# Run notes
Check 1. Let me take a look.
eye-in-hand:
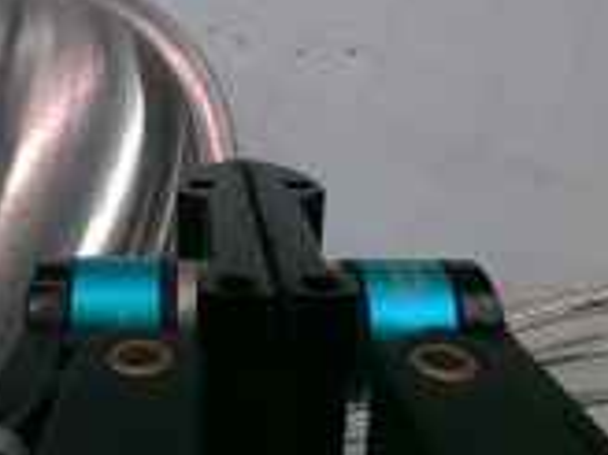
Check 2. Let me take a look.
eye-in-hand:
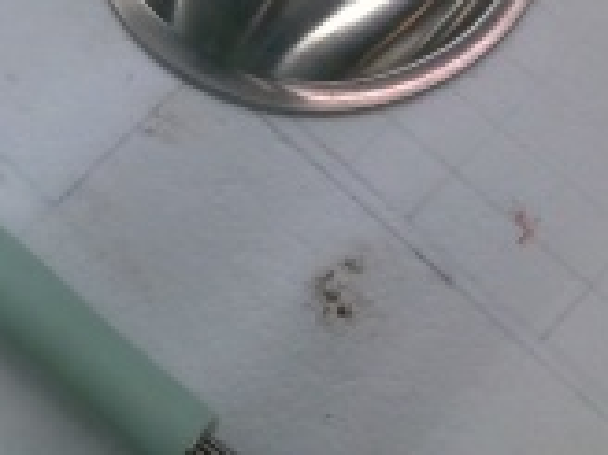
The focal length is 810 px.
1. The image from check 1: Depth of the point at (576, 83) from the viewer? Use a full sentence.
The range from the camera to the point at (576, 83) is 22.3 cm.
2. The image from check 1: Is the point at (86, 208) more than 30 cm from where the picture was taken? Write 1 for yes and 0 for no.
0
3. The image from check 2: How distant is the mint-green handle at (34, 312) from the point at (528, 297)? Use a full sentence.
As the crow flies, the point at (528, 297) to the mint-green handle at (34, 312) is 13.5 cm.
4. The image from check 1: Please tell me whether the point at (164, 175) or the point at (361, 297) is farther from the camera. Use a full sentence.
Of the point at (164, 175) and the point at (361, 297), the one with the larger depth is the point at (164, 175).
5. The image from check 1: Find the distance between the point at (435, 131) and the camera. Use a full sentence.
The point at (435, 131) is at a depth of 21.6 cm.
